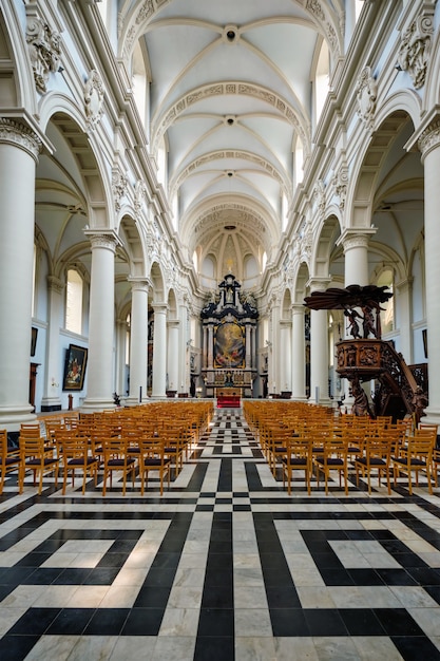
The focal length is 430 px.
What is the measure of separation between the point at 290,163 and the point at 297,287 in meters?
8.08

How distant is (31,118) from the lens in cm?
789

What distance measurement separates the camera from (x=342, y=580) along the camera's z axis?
348 centimetres

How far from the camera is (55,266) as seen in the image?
20703 mm

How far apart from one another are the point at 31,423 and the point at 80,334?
17.9 m

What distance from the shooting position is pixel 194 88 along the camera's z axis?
21.2m

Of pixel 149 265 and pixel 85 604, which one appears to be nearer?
pixel 85 604

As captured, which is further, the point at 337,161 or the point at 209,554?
the point at 337,161

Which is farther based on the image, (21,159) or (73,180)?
(73,180)

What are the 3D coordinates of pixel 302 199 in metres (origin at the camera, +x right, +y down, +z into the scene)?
(4.21, -6.73, 21.80)

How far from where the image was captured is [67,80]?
10227 millimetres

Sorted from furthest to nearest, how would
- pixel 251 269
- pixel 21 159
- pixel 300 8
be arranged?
1. pixel 251 269
2. pixel 300 8
3. pixel 21 159

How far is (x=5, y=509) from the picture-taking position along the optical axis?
17.4 ft

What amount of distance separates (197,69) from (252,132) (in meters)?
6.21

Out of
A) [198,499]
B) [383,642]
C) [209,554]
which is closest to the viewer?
[383,642]

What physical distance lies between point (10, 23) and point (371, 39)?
900 cm

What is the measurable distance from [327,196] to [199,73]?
378 inches

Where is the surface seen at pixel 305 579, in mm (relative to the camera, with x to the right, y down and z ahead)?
(703, 2045, 3504)

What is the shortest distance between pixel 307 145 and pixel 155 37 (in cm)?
810

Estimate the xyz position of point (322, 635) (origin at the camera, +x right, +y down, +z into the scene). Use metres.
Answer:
(0.66, 1.95, 2.73)

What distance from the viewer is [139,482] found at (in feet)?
22.3

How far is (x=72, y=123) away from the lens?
1102cm

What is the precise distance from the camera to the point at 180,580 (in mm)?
3484
